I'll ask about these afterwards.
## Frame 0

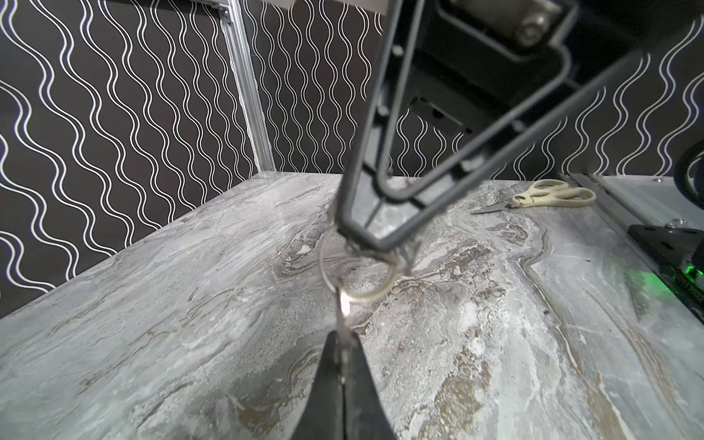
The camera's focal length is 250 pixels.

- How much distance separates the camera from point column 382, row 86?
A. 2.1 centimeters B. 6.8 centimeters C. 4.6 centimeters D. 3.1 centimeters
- B
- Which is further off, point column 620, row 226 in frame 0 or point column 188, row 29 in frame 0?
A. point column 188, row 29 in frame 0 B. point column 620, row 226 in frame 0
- A
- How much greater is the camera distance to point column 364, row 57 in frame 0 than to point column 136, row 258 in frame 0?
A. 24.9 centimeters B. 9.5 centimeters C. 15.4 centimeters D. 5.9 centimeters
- C
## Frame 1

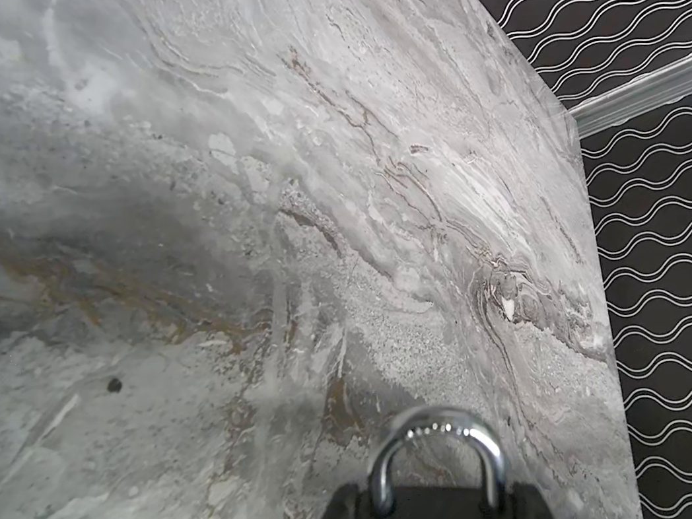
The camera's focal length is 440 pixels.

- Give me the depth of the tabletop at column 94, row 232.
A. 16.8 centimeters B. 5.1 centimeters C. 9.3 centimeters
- A
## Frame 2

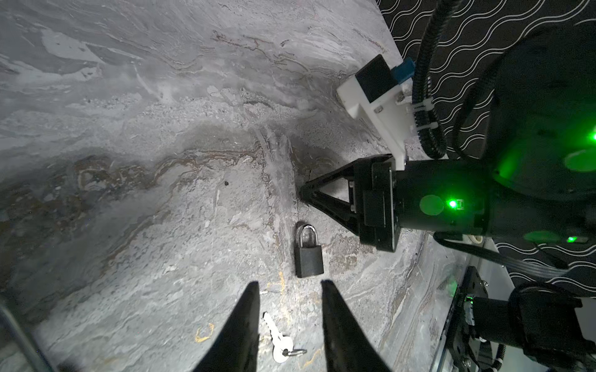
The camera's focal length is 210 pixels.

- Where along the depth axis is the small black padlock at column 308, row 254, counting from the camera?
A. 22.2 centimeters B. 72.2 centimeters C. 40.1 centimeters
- A
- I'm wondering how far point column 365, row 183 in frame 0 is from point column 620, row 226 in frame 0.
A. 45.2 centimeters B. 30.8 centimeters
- A
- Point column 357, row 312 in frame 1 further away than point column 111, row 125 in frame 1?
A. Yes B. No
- A
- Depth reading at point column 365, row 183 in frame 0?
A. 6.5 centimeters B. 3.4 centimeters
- A
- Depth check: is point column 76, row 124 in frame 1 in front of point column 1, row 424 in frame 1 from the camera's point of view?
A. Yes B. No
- B
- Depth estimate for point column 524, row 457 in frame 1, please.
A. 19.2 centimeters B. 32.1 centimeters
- B
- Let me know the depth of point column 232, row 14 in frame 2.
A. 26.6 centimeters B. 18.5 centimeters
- A
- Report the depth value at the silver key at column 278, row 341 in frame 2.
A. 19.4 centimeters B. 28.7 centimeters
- A
